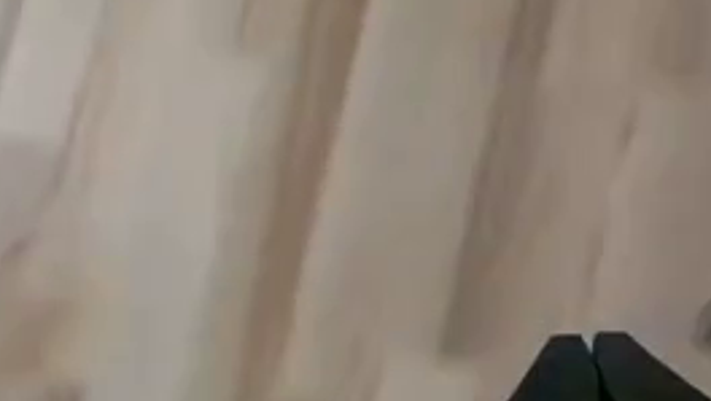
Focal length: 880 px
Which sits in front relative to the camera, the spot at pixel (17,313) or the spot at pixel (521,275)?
The nearer one is the spot at pixel (521,275).
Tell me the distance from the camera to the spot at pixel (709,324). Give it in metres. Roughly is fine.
That's 0.34 m.
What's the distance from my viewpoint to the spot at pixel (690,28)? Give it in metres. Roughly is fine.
Roughly 0.36 m from the viewpoint.
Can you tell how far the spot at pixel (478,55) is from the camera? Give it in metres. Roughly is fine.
It's 0.39 m away.
